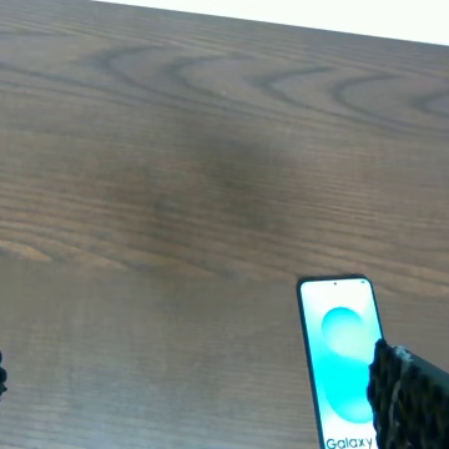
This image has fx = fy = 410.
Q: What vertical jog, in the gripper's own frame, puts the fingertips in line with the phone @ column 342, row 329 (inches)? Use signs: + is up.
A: -7.3
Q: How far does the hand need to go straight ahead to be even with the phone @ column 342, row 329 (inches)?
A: 9.1
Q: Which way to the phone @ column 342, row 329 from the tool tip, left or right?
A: right
